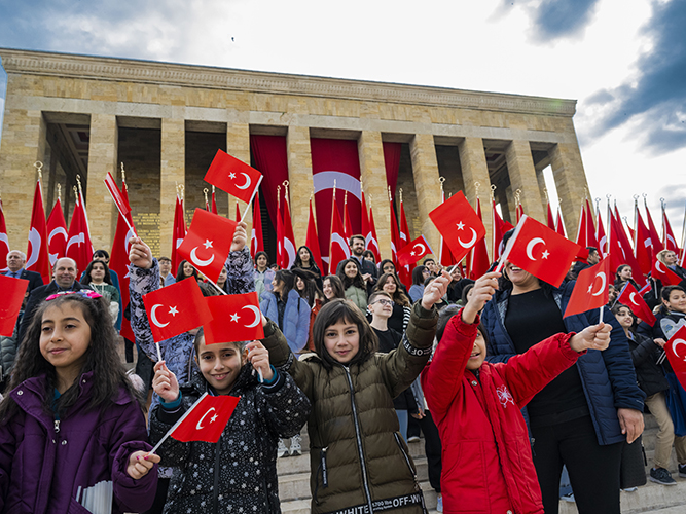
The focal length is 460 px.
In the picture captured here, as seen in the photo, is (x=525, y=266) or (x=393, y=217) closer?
(x=525, y=266)

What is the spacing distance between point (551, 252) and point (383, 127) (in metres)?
16.4

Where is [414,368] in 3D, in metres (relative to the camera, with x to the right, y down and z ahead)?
(0.36, 0.56, 2.30)

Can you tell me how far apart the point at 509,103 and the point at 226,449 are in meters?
20.6

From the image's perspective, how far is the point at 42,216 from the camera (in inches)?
350

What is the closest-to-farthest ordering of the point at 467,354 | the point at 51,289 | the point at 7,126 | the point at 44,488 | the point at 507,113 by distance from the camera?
1. the point at 44,488
2. the point at 467,354
3. the point at 51,289
4. the point at 7,126
5. the point at 507,113

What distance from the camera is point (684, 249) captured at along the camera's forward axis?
10613 mm

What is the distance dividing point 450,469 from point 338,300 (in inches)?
39.3

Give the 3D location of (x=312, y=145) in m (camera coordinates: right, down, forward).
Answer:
(-1.20, -4.34, 17.98)

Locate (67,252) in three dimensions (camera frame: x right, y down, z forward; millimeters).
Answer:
(-5264, -89, 8895)

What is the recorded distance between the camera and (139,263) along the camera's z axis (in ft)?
9.00

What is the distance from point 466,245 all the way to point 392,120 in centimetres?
1612

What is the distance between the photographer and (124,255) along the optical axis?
848cm

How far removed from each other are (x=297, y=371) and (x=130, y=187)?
18155 millimetres

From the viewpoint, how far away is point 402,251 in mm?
7141

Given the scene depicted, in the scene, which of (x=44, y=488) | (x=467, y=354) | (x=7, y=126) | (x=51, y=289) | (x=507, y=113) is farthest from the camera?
(x=507, y=113)

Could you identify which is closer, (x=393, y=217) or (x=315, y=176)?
(x=393, y=217)

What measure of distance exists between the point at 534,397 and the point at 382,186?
49.3ft

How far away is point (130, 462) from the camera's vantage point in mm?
1751

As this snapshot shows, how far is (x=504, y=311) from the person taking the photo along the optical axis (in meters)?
2.92

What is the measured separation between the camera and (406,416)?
4021mm

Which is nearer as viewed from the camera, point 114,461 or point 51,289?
point 114,461

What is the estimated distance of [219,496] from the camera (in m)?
2.04
